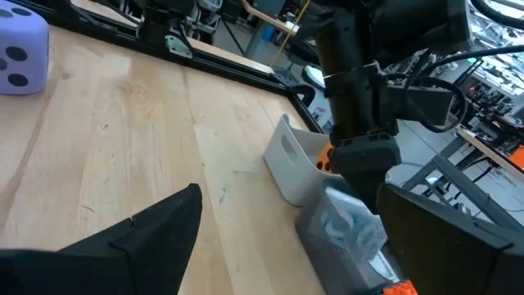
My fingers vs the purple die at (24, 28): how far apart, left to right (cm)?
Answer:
27.0 cm left
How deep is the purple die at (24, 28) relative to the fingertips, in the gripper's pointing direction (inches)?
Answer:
approx. 8.6 in
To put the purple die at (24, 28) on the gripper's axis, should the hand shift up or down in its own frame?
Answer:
up
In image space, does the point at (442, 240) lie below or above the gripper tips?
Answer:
below
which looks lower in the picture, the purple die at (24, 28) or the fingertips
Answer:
the fingertips
